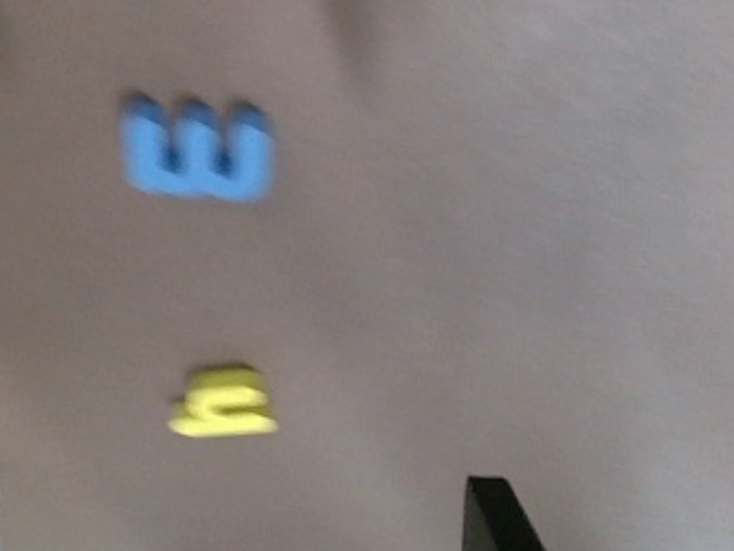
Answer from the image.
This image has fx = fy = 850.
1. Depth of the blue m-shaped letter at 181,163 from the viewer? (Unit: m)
0.231 m
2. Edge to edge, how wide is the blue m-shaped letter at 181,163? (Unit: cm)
2.5 cm
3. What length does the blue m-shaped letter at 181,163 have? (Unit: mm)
39 mm
